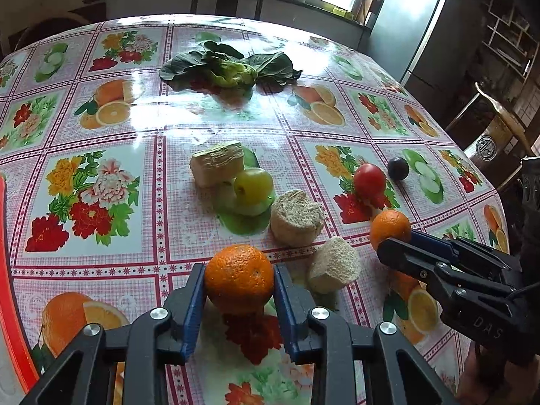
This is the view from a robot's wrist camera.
The width across the orange at 238,276 works out to 0.033 m.
